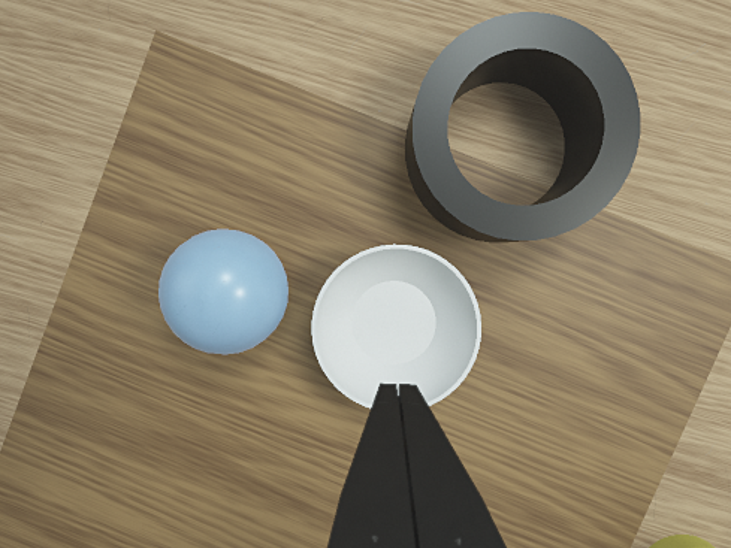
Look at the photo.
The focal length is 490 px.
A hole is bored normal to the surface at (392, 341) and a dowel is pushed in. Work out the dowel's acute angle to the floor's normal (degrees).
0
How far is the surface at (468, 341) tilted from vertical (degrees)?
29
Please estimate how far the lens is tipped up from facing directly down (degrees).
2
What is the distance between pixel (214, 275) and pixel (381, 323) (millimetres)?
104
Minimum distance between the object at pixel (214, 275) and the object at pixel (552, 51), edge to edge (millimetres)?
85
